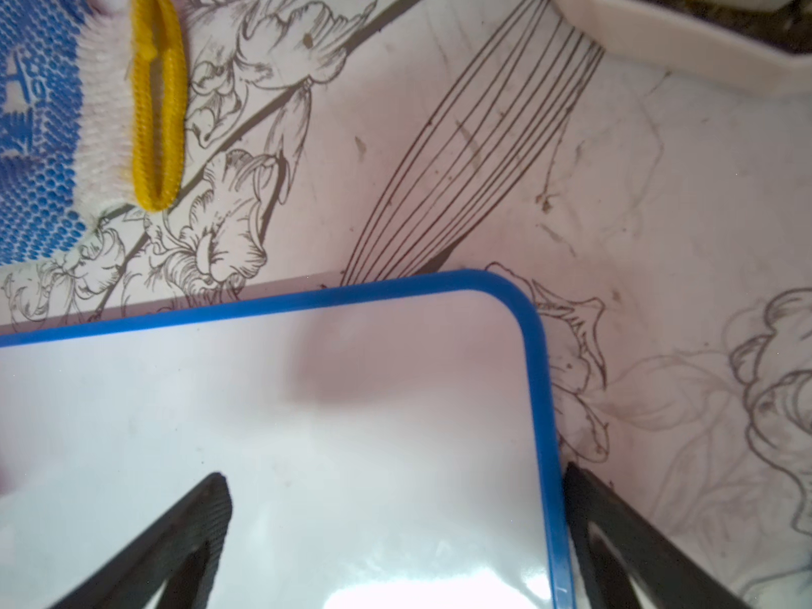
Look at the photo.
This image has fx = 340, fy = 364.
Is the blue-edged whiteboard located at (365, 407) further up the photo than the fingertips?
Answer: Yes.
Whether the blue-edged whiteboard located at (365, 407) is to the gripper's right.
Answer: no
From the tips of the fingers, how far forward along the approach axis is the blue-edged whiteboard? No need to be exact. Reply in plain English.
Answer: Projected onto the approach axis, the distance from the fingertips to the blue-edged whiteboard comes to 25 millimeters.
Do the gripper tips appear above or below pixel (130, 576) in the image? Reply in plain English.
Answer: The gripper tips appear above pixel (130, 576) in the image.
